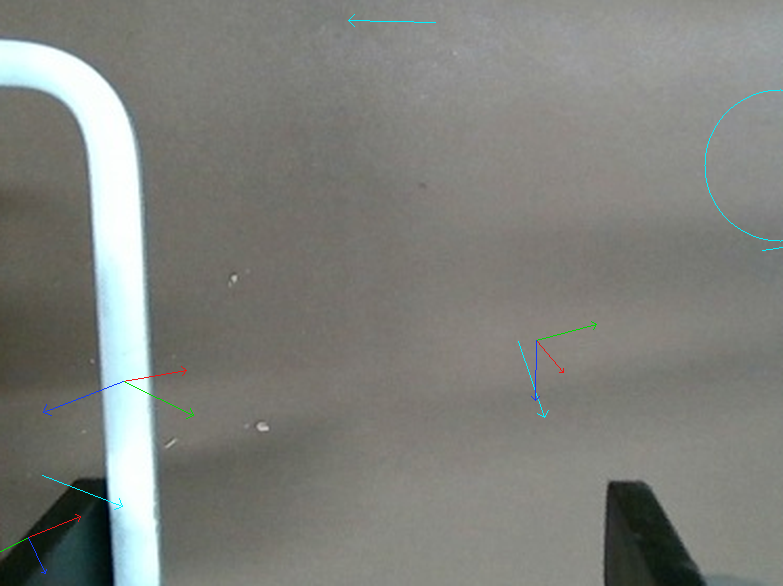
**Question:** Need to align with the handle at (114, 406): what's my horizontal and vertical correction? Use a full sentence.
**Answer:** Getting the TCP in line with the handle at (114, 406) takes 3.8cm left and 3.6cm up.

